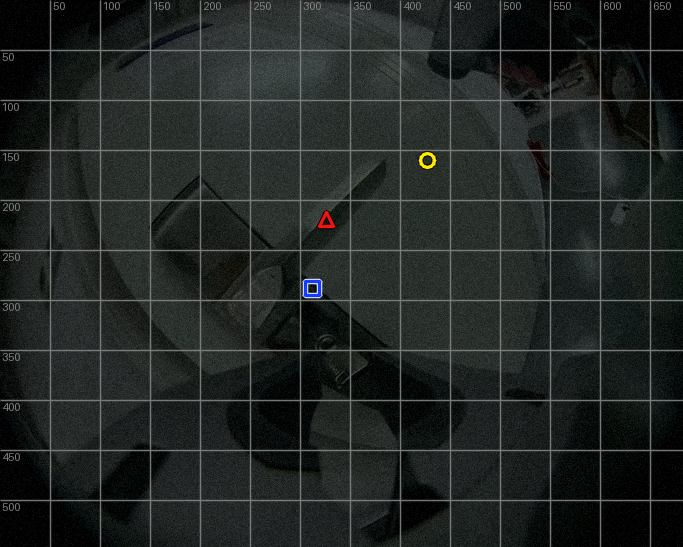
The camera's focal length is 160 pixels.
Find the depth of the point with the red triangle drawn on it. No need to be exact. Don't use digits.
Eight centimetres

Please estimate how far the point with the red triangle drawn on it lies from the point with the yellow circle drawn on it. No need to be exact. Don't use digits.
Twenty-six centimetres

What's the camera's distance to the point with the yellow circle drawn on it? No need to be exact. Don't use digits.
Twenty-three centimetres

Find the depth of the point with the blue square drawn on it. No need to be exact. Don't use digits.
Thirteen centimetres

